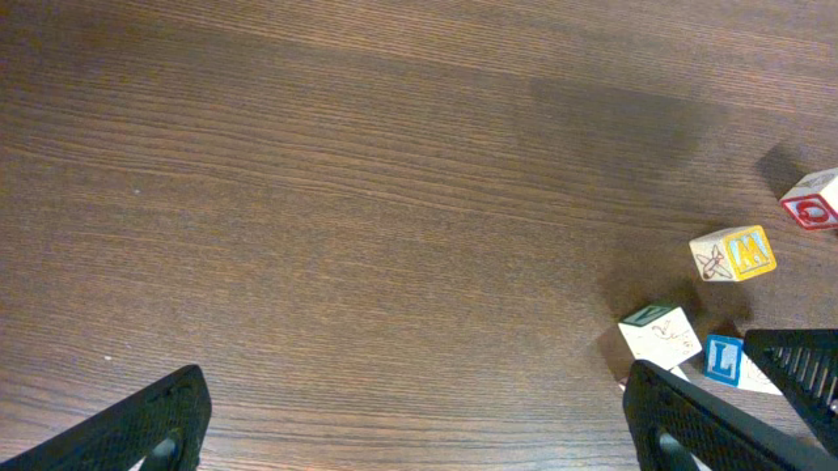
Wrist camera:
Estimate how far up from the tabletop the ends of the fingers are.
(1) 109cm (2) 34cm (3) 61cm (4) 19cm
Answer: (4)
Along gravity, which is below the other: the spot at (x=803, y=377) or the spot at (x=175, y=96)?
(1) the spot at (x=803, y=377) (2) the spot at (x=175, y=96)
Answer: (2)
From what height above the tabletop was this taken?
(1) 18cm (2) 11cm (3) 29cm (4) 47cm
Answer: (3)
